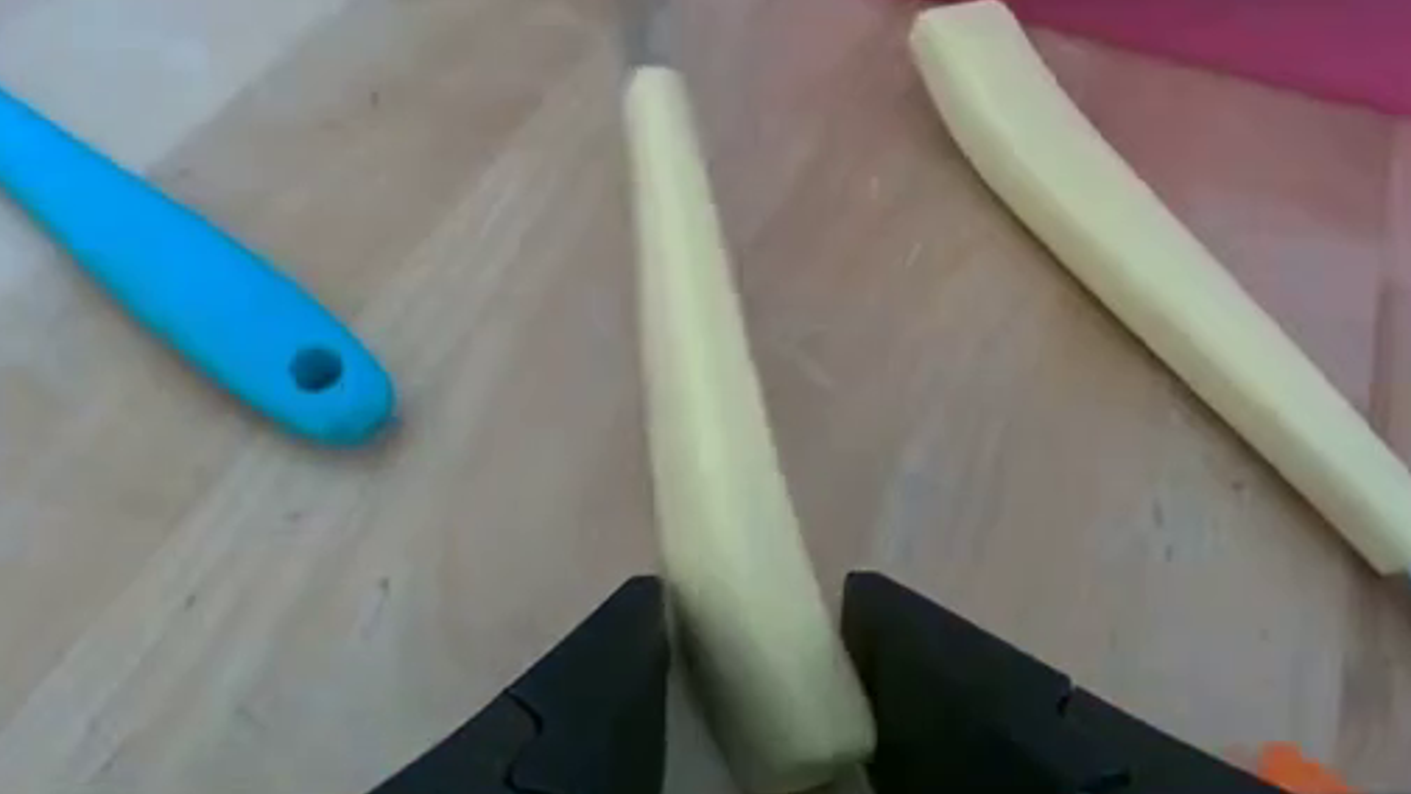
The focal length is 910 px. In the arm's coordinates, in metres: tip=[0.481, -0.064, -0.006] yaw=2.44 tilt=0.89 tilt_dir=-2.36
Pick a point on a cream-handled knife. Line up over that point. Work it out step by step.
Cream-handled knife: pixel (711, 415)
Where the gripper would land: (744, 605)
Gap right in the picture ≈ -0.005 m
Gap up in the picture ≈ 0.021 m
Picture right, in the arm's axes = (cos(yaw), sin(yaw)) = (cos(2.44), sin(2.44)) = (-0.764, 0.645)
Picture up, in the arm's axes = (-sin(yaw), cos(yaw)) = (-0.645, -0.764)
Move = gap right · picture right + gap up · picture up = -0.005 · (-0.764, 0.645) + 0.021 · (-0.645, -0.764) = (-0.010, -0.019) m
New position = tip + move = (0.481, -0.064) + (-0.010, -0.019) = (0.471, -0.083) m
Length of the move = √((-0.010)² + (-0.019)²) = 0.021 m
Already lined up (within 0.02 m)? 0.021 ≥ 0.02, so no
